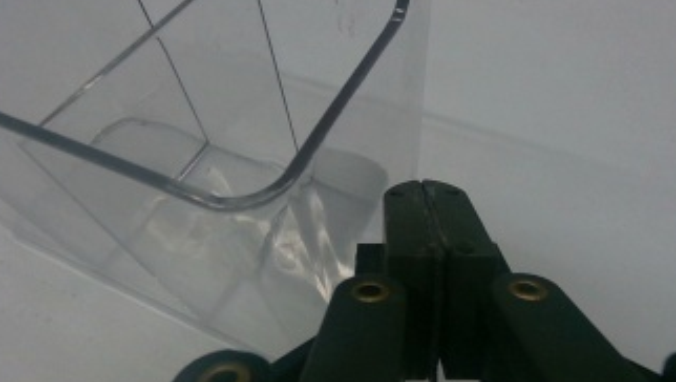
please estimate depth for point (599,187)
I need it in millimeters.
154mm
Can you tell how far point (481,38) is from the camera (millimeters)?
210mm
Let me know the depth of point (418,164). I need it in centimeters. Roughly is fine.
17cm
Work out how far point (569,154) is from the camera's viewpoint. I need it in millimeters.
164mm
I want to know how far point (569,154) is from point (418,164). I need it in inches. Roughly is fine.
2in
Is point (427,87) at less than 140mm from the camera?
no
